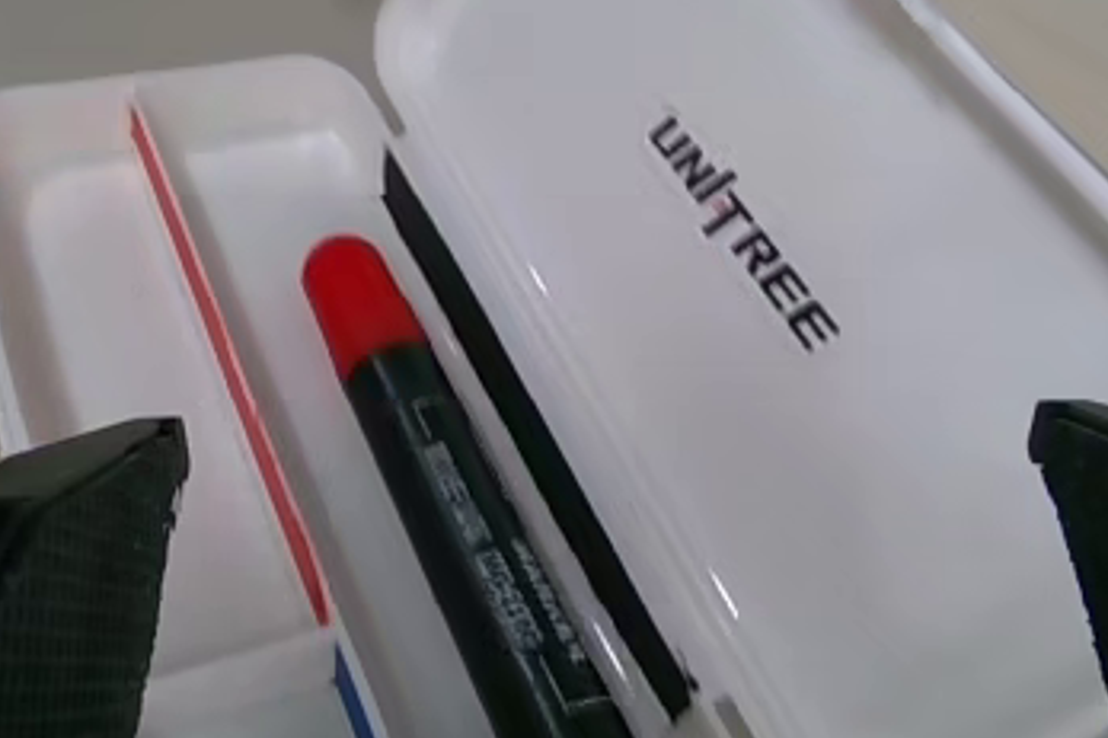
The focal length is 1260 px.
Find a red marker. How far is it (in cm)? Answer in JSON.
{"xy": [477, 544], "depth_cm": 19.9}
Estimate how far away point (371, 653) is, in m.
0.20
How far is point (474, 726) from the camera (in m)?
0.20
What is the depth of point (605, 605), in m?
0.21
